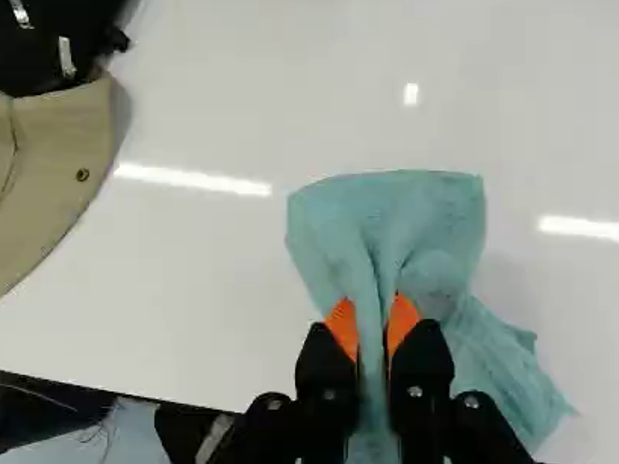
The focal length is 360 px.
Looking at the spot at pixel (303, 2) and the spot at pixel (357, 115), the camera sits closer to the spot at pixel (357, 115).
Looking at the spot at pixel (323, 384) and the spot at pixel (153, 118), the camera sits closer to the spot at pixel (323, 384).
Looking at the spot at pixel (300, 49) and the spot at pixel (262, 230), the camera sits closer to the spot at pixel (262, 230).
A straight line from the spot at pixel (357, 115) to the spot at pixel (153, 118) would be 19 cm long.
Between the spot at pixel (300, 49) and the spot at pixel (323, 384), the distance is 33 cm.
